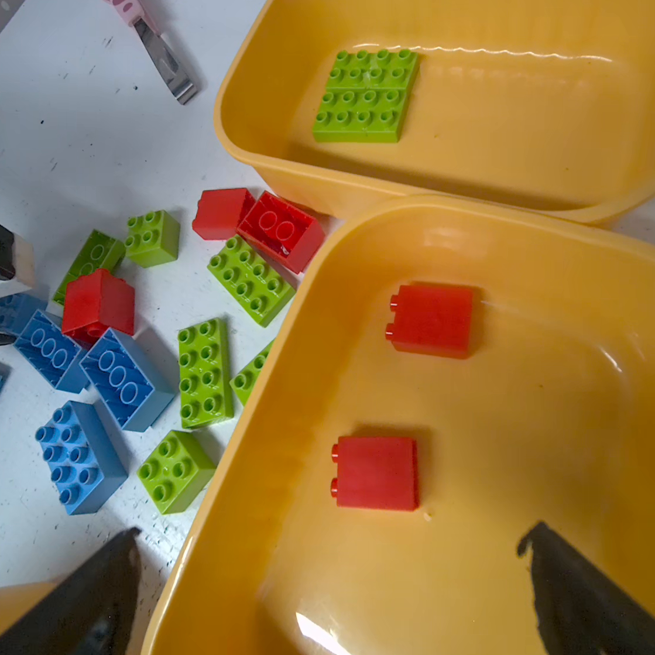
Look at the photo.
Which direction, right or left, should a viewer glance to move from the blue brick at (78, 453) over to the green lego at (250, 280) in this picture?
Right
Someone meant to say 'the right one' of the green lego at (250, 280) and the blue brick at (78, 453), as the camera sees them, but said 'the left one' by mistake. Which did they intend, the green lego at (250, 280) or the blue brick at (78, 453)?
The green lego
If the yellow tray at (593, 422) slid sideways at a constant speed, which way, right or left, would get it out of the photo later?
Left
